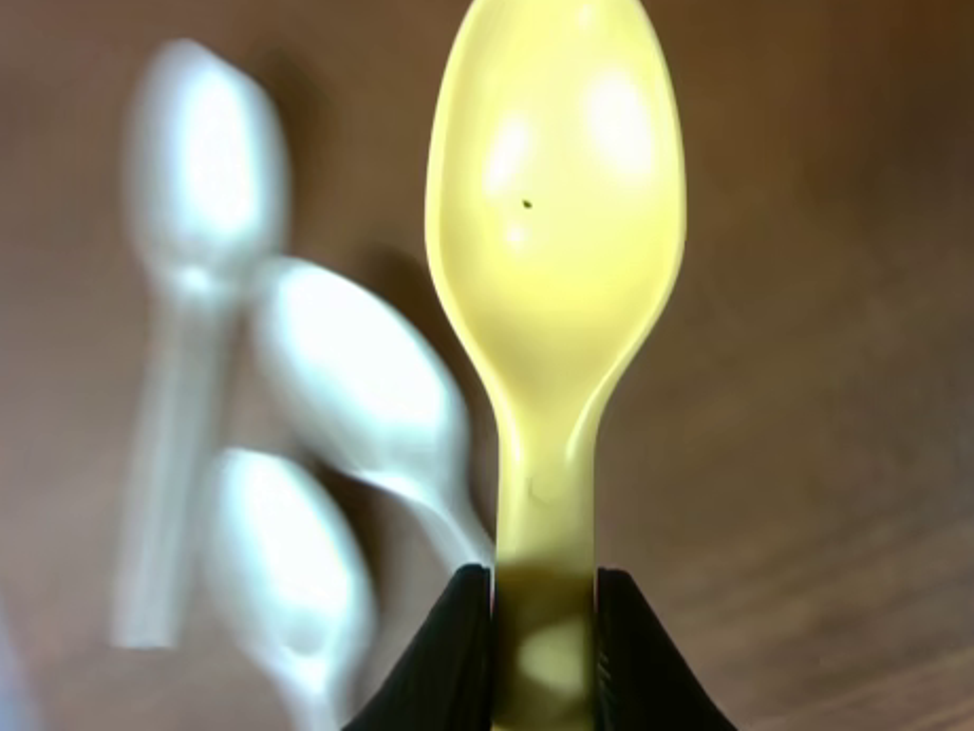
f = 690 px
[request] I'd like the distance from the camera to the white utensil handle at <195, 315>. (in cm) Roughly is fine. Say it as you would aloud.
[reply] Eighteen centimetres
[request] The white utensil handle at <195, 315> — how long is it (cm)? Roughly is fine. Say it as you would aloud.
[reply] Ten centimetres
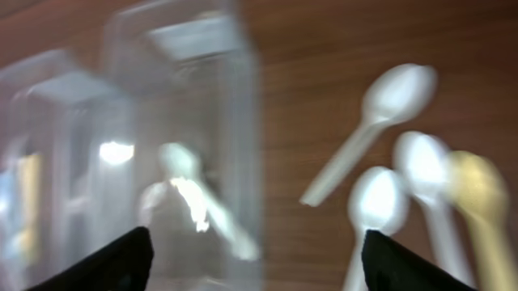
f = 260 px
[request] I'd like the distance from the camera to the white plastic spoon at <422, 152>. (in cm) Roughly is fine. Say it as you would aloud.
[reply] Twenty-four centimetres
